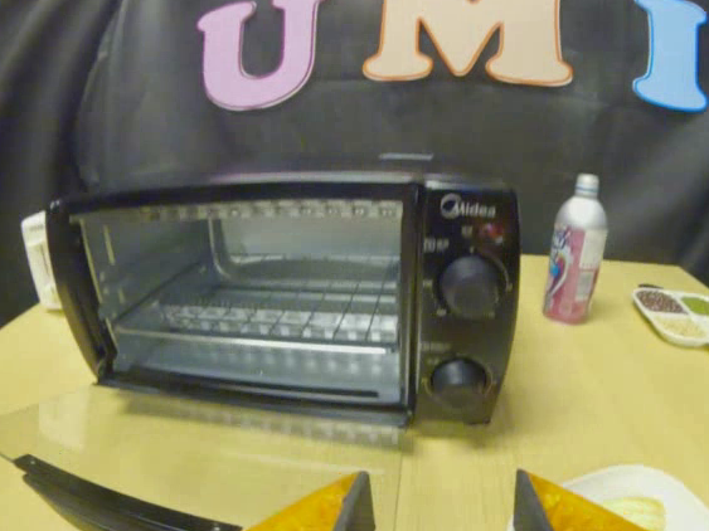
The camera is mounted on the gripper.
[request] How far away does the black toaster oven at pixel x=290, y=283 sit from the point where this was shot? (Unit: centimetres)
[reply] 47.7 centimetres
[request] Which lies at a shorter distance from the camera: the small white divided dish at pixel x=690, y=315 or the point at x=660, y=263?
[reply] the small white divided dish at pixel x=690, y=315
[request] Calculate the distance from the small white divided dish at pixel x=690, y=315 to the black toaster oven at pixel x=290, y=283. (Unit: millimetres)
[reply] 521 millimetres
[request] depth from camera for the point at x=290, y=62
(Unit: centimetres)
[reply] 68.8 centimetres
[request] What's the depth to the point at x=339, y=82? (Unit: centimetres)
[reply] 69.1 centimetres
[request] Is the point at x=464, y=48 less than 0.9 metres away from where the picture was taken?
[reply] yep
